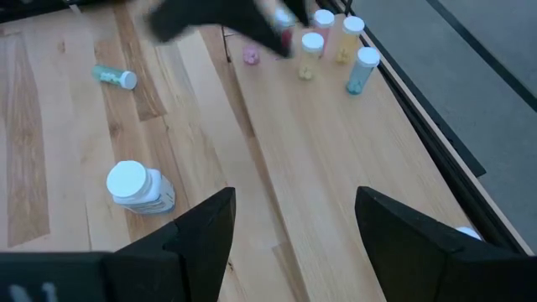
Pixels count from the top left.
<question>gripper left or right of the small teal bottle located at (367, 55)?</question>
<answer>left</answer>
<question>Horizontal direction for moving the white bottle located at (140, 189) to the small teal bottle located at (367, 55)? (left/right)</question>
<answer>right</answer>
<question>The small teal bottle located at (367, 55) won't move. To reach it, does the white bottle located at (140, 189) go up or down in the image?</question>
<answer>up</answer>
